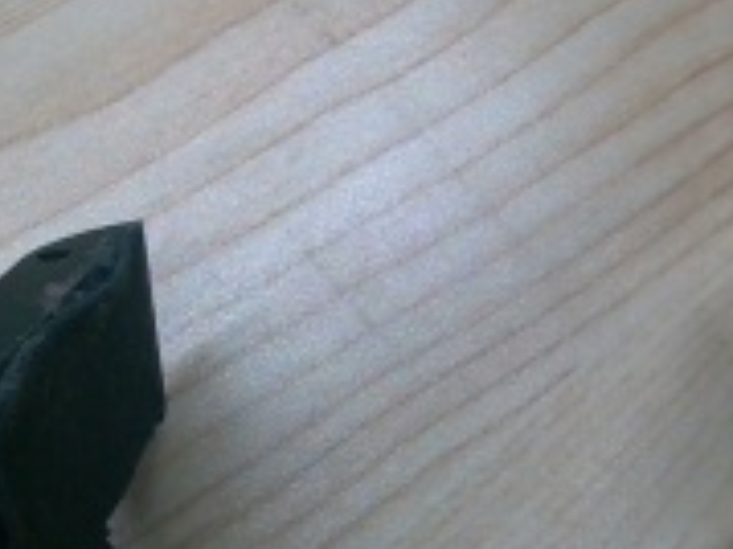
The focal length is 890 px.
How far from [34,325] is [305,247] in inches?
1.73

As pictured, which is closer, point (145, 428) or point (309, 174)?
point (145, 428)

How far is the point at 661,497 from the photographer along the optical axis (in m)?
0.095

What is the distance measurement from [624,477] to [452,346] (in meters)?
0.025

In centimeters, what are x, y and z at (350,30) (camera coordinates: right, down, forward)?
(-0.2, -3.4, 12.6)

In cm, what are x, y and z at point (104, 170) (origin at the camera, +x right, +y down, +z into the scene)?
(-3.4, -1.3, 11.8)

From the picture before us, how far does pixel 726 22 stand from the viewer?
0.406ft

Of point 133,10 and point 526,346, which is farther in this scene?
point 133,10

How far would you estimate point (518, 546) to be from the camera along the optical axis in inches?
3.69

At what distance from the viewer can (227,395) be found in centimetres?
10.3

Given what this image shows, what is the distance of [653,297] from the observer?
0.347 feet

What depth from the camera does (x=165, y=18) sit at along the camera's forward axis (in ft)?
0.421

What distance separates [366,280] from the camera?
0.109 metres

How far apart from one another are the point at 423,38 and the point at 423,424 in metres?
0.056

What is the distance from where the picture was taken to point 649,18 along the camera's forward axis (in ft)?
0.409

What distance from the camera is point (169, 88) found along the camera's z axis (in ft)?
0.404

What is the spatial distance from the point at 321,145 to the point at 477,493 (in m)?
0.049

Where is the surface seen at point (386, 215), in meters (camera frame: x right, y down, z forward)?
(0.003, -0.007, 0.113)

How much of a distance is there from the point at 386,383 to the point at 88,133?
53 millimetres
